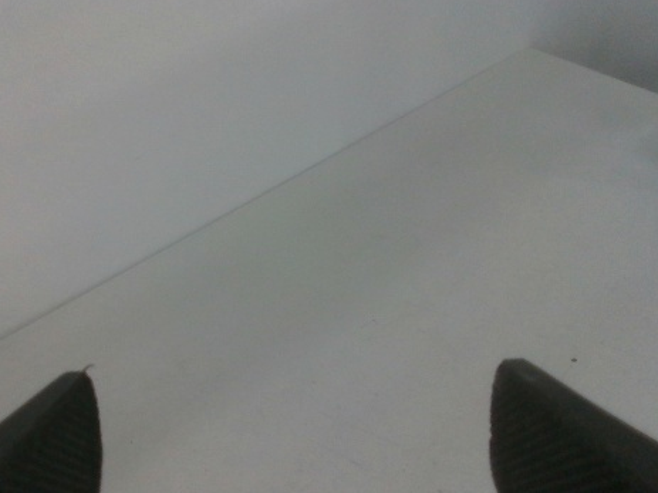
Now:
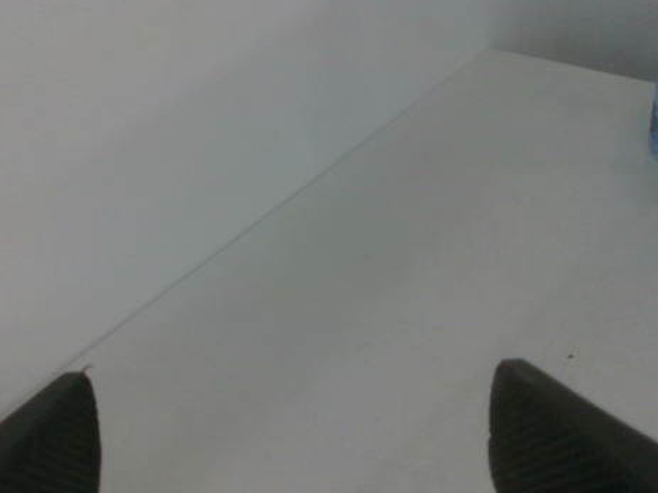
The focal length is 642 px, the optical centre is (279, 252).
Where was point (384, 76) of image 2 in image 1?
[424, 58]
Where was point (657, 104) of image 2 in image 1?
out of view
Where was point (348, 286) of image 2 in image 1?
[362, 261]
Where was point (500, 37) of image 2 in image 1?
[542, 37]
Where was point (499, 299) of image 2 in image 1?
[510, 294]
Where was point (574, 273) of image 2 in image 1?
[588, 279]
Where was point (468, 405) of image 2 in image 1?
[467, 392]
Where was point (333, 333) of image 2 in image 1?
[341, 305]
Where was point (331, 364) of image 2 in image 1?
[337, 335]
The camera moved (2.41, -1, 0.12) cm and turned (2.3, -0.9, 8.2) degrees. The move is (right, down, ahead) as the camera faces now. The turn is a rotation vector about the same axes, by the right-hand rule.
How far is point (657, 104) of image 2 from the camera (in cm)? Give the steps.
Same point in image 1: out of view, so can't triangulate
Depth ≈ 57.0 cm
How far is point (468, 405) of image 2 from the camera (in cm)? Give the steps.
Same point in image 1: (467, 392)
Lens distortion: small
Without the rotation = (467, 392) rotated by (-2.3, 0.9, -8.2) degrees = (500, 390)
Parallax in x = 500 − 468 = 32 px
Pixels from centre = 500 − 279 = 221 px
Depth = (focal length × move right − pixels from centre × move ahead) / parallax = (642 × 2.41 − 221 × 0.12) / 32 = (1547.22 − 26.52) / 32 = 1520.7 / 32 = 47.5 cm
